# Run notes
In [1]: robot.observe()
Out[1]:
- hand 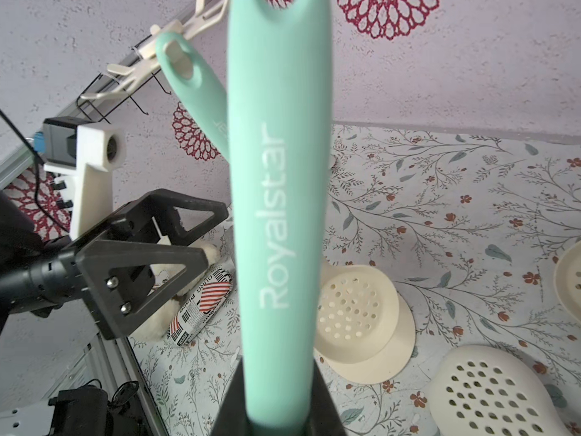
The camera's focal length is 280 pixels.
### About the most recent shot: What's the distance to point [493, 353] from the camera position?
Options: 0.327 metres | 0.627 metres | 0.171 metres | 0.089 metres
0.327 metres

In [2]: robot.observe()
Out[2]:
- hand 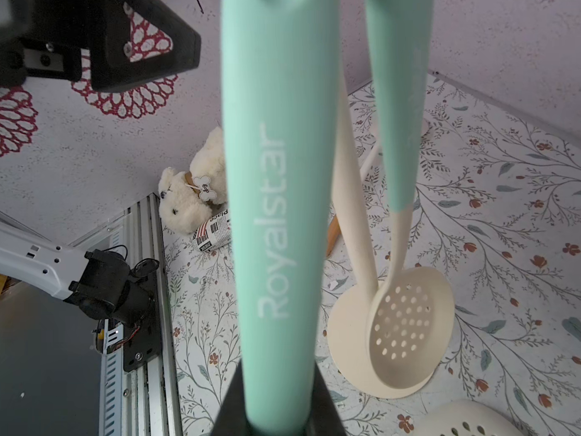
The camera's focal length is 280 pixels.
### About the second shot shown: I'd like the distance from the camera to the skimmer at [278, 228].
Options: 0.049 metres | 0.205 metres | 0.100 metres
0.049 metres

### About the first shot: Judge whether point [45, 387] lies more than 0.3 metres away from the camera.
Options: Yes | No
Yes

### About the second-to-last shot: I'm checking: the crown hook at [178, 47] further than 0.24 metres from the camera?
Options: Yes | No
No

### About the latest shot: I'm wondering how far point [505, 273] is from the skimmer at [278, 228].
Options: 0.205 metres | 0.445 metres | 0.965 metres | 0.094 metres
0.445 metres

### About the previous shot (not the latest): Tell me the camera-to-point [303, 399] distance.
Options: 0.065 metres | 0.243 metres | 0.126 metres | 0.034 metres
0.065 metres

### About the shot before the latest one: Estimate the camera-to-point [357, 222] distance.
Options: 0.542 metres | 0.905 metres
0.542 metres

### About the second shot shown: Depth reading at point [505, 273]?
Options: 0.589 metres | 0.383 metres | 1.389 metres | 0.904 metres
0.383 metres

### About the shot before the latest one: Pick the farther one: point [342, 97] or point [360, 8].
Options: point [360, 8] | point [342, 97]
point [342, 97]

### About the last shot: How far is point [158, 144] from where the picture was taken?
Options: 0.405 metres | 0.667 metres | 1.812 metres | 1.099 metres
0.667 metres

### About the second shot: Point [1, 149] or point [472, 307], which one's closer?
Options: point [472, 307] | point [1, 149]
point [472, 307]

